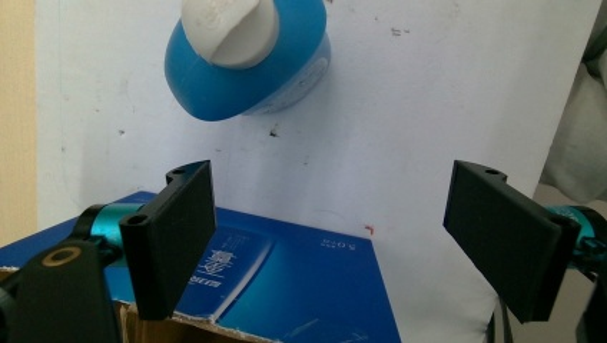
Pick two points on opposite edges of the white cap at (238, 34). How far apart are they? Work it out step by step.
Actual size ≈ 3.1 cm
Edges: (186, 34), (277, 34)
Size in the image = 277 − 186 = 91 px
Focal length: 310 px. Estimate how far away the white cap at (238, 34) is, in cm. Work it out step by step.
Depth = focal length × actual size / size in the image = 310 × 3.1 / 91 = 10.6 cm
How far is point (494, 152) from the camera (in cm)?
29.1
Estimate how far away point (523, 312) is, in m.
0.073
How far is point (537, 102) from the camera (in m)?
0.280
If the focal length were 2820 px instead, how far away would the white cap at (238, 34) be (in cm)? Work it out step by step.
Depth = focal length × actual size / size in the image = 2820 × 3.1 / 91 = 96.1 cm
